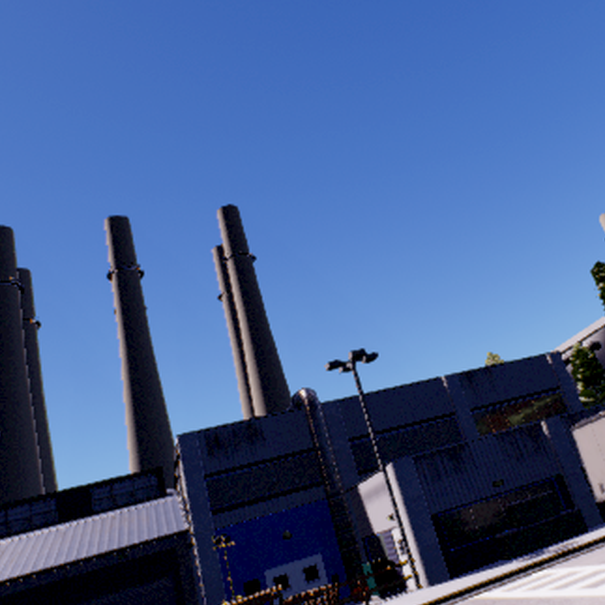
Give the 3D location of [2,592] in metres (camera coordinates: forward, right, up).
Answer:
(34.74, -15.95, -15.81)

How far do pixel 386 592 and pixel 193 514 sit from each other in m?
10.3

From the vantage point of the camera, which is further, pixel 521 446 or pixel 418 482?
pixel 521 446

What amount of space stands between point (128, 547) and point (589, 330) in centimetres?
4988

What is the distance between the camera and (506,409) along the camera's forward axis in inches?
1448

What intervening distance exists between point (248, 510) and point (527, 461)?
14299 mm

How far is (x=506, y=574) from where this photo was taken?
20055 millimetres

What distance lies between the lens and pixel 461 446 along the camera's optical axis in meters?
26.6

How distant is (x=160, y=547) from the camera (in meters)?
36.9

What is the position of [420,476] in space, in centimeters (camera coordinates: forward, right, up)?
(2567, 522, -761)

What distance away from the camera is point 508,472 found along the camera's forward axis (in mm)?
26430

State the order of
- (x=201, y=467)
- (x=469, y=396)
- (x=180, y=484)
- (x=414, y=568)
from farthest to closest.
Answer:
(x=180, y=484)
(x=469, y=396)
(x=201, y=467)
(x=414, y=568)

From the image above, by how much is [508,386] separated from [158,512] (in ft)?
73.6

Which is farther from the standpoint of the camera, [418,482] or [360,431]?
[360,431]

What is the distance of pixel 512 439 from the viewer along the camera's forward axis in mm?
27168

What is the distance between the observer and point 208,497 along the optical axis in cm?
3165

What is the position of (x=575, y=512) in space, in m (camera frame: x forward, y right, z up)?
(24.96, 11.88, -9.15)

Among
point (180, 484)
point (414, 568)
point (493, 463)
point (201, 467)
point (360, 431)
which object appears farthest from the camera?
point (180, 484)

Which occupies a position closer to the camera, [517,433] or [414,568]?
[414,568]

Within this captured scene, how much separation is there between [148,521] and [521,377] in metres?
24.0

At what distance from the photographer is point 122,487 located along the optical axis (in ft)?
134

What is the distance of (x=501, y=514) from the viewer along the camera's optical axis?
25.7 meters

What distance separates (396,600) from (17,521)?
87.1ft
